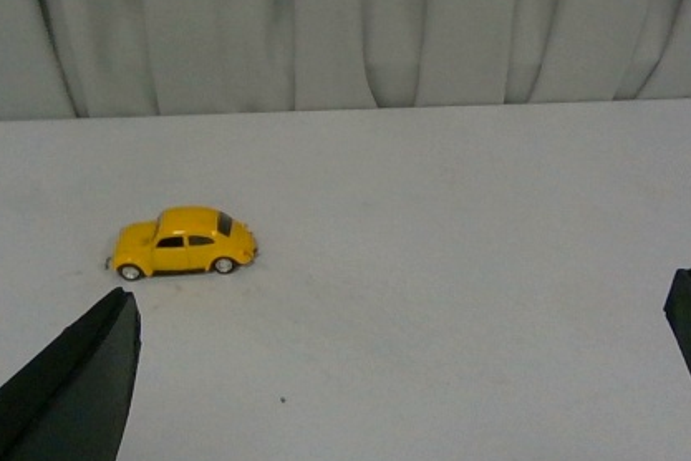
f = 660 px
Input: For the next grasp on the beetle toy at (183,242), shift left or shift right?
Output: left
